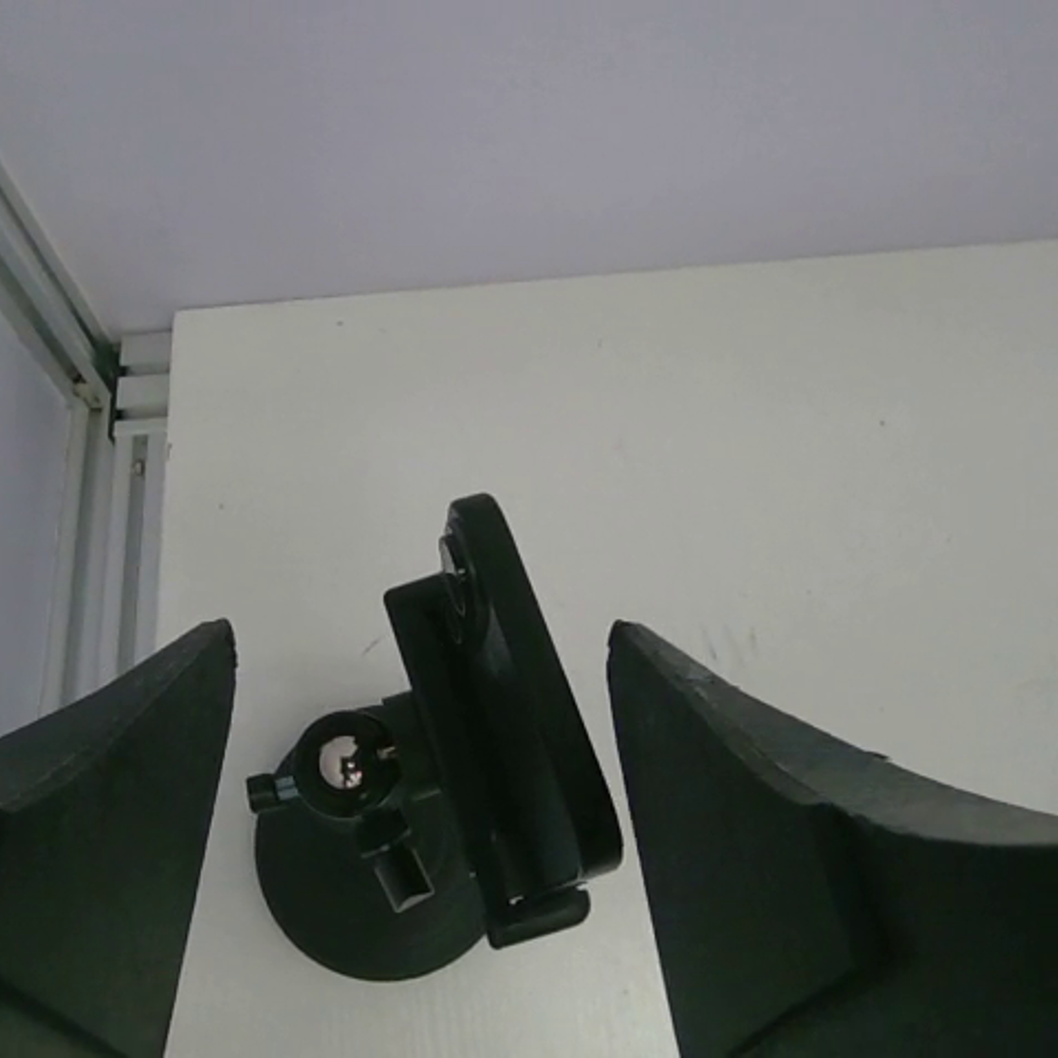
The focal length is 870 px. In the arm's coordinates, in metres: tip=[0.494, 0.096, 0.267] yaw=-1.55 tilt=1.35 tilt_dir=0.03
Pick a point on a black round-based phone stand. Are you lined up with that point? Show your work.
Black round-based phone stand: pixel (349, 893)
Spot straight below the gripper: (429, 738)
Gap right in the picture ~ -0.036 m
Gap up in the picture ~ -0.023 m
Picture right, in the arm's axes = (cos(yaw), sin(yaw)) = (cos(-1.55), sin(-1.55)) = (0.021, -1.000)
Picture up, in the arm's axes = (-sin(yaw), cos(yaw)) = (1.000, 0.021)
Move = gap right * picture right + gap up * picture up = -0.036 * (0.021, -1.000) + (-0.023) * (1.000, 0.021) = (-0.024, 0.036) m
New position = tip + move = (0.494, 0.096) + (-0.024, 0.036) = (0.470, 0.132) m
Distance to move = sqrt((-0.024)**2 + 0.036**2) = 0.043 m
Lined up (within 0.02 m)? 0.043 >= 0.02, so no
